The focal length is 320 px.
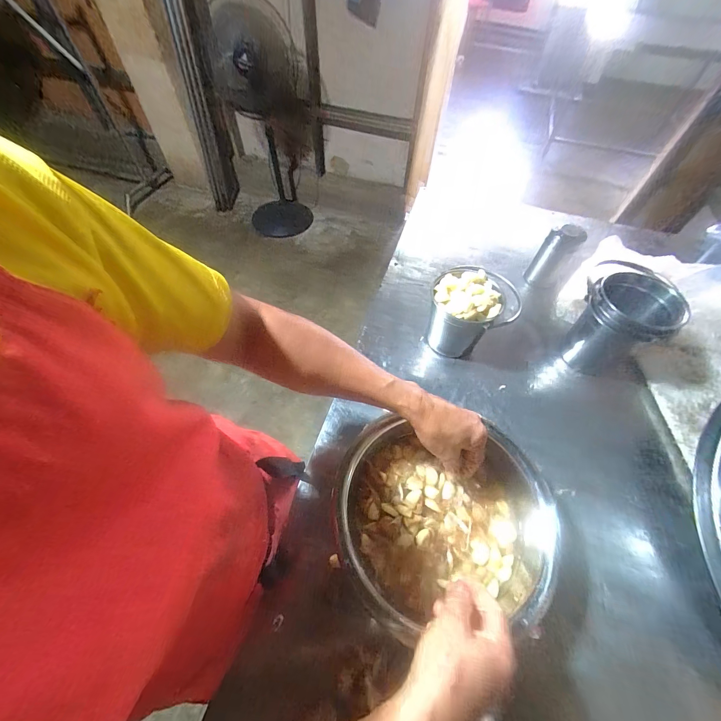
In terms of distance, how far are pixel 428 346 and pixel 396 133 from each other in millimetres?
1538

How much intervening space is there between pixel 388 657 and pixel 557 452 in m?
0.420

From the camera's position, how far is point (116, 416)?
181mm

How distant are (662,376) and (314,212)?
77.03 inches

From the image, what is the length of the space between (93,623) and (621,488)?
0.698 meters

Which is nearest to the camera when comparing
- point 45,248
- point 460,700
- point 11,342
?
point 11,342

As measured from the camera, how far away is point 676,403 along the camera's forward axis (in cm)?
60.2

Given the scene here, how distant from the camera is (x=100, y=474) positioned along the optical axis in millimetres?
173

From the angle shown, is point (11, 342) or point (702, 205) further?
point (702, 205)

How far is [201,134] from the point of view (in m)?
1.815

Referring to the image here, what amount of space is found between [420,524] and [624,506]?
1.178 ft

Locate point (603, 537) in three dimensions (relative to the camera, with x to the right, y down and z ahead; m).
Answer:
(0.388, 0.283, 0.505)

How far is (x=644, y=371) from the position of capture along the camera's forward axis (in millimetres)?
644

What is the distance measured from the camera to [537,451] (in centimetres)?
57.2

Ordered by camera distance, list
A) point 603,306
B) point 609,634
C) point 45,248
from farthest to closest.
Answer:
point 603,306 > point 609,634 > point 45,248

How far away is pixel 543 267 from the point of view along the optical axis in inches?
30.67

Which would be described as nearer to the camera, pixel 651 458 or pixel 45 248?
pixel 45 248

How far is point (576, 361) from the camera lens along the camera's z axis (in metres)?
0.670

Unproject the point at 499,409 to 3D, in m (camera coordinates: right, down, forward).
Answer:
(0.270, 0.095, 0.618)

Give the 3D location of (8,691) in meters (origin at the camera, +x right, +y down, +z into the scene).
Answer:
(-0.144, 0.135, 0.129)

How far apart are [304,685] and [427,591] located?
18.6cm

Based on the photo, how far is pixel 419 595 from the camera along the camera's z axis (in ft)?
1.328
